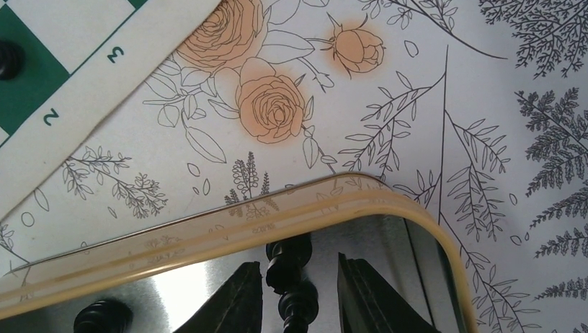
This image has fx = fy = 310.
camera to the point at x=99, y=305 distance pls
Give it in cm. Return JSON. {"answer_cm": 12.6}
Would you say the point at x=580, y=31 sits under 4.5 cm away from the camera? Return JSON. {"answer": false}
Estimate the real-world distance between the point at x=511, y=47 and the point at x=99, y=305. Give it in cm. Return JSON. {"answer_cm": 19.0}
distance camera the point at x=209, y=123
Give it in cm. Return JSON. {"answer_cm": 12.4}
From where this photo was taken, how far away is the point at x=275, y=313? Give it in cm. Return JSON. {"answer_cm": 12.7}
